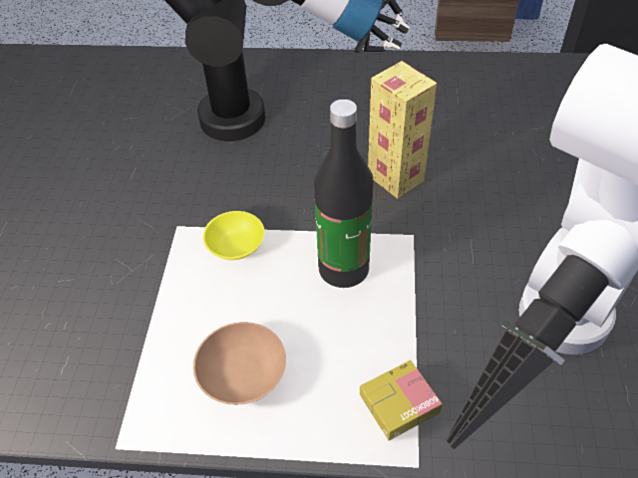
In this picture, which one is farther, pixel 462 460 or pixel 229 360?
pixel 229 360

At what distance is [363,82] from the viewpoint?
1265 mm

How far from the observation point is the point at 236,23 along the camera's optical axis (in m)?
1.007

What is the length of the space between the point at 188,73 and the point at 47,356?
0.640 meters

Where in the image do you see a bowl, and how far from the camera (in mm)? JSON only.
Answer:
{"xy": [239, 362], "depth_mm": 881}

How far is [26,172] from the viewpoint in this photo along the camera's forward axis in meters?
1.134

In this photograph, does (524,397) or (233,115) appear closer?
(524,397)

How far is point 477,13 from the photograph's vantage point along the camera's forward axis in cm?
242.4

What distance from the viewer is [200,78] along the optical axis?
128.9cm

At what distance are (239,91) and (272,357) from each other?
48.3 cm

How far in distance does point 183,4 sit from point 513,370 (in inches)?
27.92

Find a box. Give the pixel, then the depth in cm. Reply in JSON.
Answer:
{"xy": [400, 399], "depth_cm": 81.5}

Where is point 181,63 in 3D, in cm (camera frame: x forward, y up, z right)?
(132.2, 35.3, -27.5)

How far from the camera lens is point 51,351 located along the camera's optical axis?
0.907 m

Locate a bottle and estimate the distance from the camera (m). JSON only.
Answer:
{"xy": [343, 203], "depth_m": 0.819}

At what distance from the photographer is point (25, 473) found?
150.3 centimetres

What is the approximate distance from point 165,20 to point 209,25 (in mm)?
1829

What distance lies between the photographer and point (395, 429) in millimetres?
792

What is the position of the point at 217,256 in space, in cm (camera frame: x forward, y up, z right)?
(96.7, -2.6, -14.8)

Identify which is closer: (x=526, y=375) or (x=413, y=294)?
(x=526, y=375)
